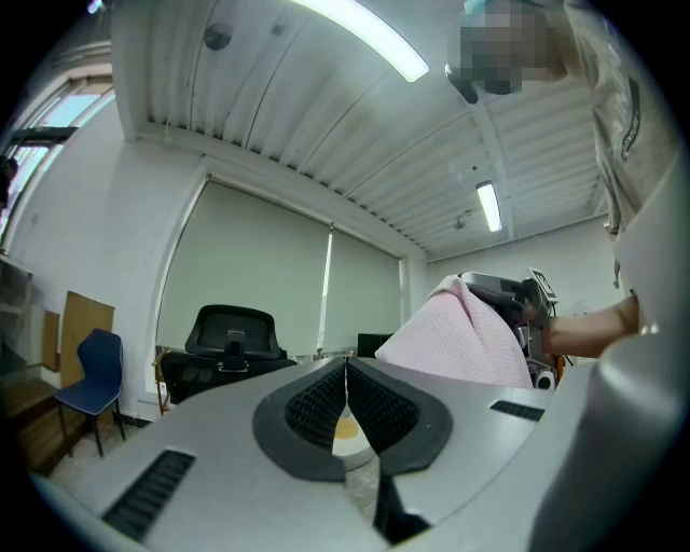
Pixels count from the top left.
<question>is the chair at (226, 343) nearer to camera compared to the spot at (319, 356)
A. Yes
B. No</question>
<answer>A.</answer>
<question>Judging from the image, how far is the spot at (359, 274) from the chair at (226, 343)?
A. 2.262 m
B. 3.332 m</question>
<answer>A.</answer>
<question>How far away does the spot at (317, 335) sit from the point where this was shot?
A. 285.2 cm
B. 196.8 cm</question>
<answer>B.</answer>
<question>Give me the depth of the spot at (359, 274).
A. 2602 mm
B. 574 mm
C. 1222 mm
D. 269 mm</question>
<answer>A.</answer>
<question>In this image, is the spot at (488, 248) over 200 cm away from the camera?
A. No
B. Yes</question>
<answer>B.</answer>
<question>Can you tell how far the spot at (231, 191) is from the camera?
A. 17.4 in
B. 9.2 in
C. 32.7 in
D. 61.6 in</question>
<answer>D.</answer>
